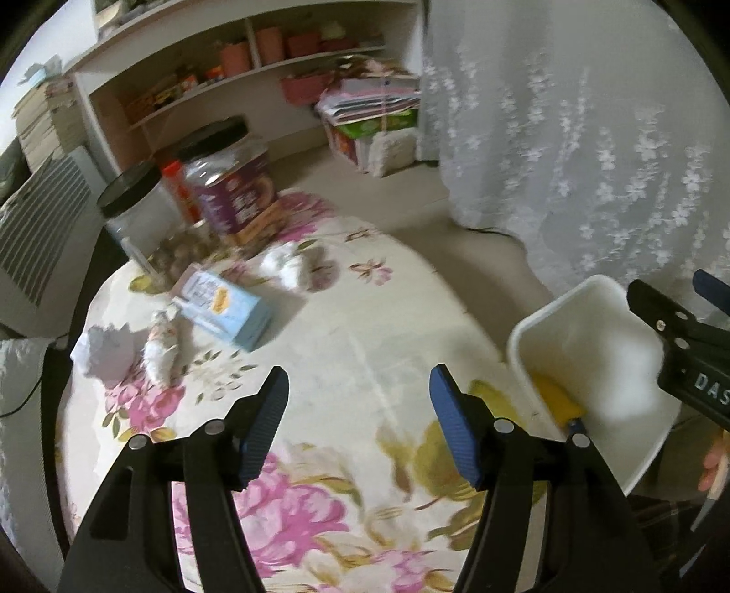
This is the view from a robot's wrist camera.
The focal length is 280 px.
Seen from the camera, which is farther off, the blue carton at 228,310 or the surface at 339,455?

The blue carton at 228,310.

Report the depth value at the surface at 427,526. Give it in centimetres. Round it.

Approx. 16 centimetres.

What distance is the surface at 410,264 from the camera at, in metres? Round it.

Approx. 0.31 metres.

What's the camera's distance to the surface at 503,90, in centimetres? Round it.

Approx. 37 centimetres.

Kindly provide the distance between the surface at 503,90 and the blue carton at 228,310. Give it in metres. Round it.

Approx. 0.59 metres.

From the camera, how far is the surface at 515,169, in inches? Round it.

Approx. 20 inches.

